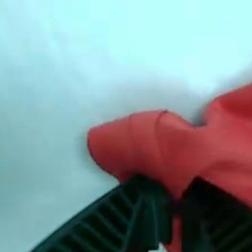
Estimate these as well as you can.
Question: the spot at <69, 95> further than 200 millimetres from cam
(Y/N)
Answer: N

Question: What distance separates the spot at <148, 180> from the spot at <86, 23>, in mm? Number only.
Answer: 41

Question: How far is the spot at <171, 211> to the spot at <113, 129>, in mm? Number only.
Answer: 24

Question: I'm wondering how far the spot at <21, 31> is from the spot at <69, 95>. (Unit: mm) Number only.
Answer: 18

Question: If I'm looking through this camera, how far away is the spot at <171, 211>, in mm? Number only.
Answer: 127

Question: distance from camera to the spot at <113, 129>, in mm? Number only.
Answer: 127

